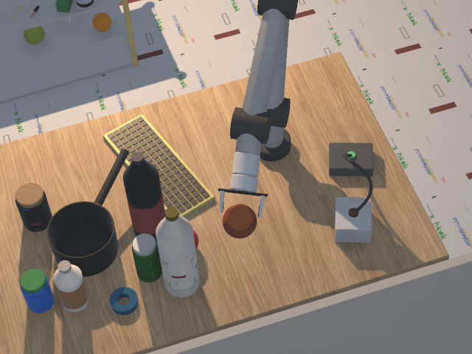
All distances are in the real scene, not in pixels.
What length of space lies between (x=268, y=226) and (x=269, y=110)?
0.300 m

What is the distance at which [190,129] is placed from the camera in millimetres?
2952

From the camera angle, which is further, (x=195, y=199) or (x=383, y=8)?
(x=383, y=8)

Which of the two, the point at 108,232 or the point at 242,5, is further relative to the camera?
the point at 242,5

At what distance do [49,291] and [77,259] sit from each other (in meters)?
0.104

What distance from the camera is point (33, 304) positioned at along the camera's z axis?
101.62 inches

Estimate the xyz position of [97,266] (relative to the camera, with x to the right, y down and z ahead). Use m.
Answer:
(-0.347, 0.225, 2.659)

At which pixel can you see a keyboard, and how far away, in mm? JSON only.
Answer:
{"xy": [167, 162], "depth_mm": 2865}

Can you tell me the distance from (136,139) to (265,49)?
0.539 metres

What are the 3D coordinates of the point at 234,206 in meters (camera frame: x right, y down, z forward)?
(-0.003, 0.070, 2.545)

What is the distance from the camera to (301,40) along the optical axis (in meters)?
4.103

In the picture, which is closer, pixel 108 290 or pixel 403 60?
pixel 108 290

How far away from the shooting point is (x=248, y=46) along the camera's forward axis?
4.095 metres

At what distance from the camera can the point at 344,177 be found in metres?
2.835

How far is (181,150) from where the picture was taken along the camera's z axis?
9.548 feet

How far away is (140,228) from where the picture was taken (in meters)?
2.686

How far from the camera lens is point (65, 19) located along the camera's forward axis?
3.915 meters

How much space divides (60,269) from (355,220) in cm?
74.6
